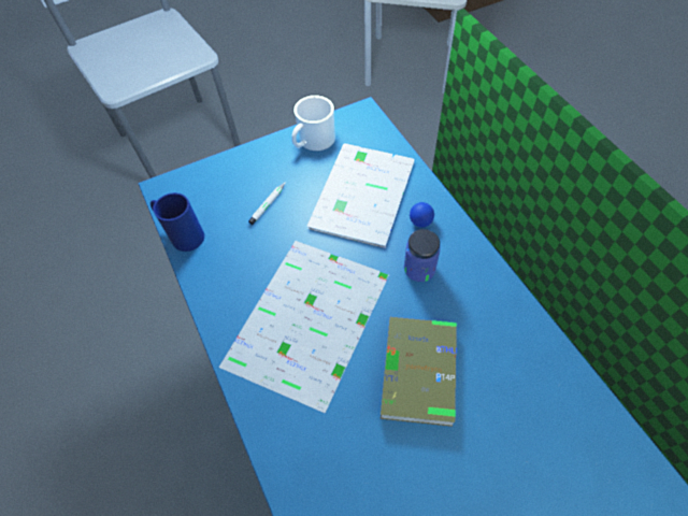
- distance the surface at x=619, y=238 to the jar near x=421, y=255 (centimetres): 45.4
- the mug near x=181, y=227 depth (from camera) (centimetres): 98.7
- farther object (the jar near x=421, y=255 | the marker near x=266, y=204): marker
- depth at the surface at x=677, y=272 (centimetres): 92.2
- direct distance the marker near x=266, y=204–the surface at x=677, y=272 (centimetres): 83.4
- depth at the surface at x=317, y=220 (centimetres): 106.9
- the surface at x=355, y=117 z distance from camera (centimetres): 124.7
